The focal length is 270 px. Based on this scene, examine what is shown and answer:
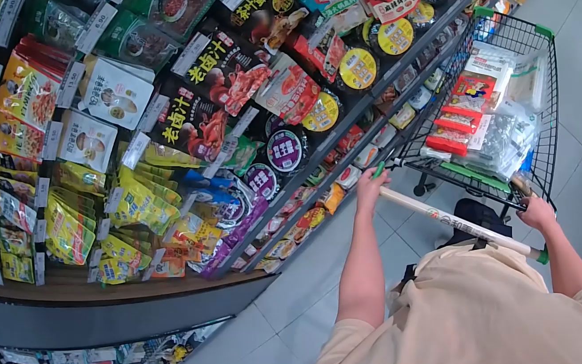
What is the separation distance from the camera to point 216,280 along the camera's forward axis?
4.643ft

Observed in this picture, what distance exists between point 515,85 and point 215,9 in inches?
43.22

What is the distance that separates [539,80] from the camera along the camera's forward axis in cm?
62.6

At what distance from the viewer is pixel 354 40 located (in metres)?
0.962

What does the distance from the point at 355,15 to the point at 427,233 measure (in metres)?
1.213

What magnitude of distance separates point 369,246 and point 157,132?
574mm

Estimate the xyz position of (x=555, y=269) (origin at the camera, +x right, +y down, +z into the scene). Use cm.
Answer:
(49.5, 19.3, 32.0)

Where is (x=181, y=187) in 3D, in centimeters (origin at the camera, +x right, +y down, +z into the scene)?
(-37.9, 2.2, 88.5)

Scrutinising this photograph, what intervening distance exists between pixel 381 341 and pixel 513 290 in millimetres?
189

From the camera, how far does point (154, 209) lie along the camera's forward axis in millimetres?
735

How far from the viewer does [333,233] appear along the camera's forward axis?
5.266 feet

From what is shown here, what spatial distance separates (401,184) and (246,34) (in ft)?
3.887

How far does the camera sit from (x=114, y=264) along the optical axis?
873mm

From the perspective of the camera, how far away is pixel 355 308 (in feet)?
1.519

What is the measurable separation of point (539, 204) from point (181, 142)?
0.935m

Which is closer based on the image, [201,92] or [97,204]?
[201,92]

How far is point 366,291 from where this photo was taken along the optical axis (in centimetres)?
48.4

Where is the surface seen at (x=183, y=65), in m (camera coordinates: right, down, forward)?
(-0.244, -0.241, 0.525)

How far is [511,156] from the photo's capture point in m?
0.693

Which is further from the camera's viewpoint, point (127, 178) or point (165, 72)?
point (127, 178)
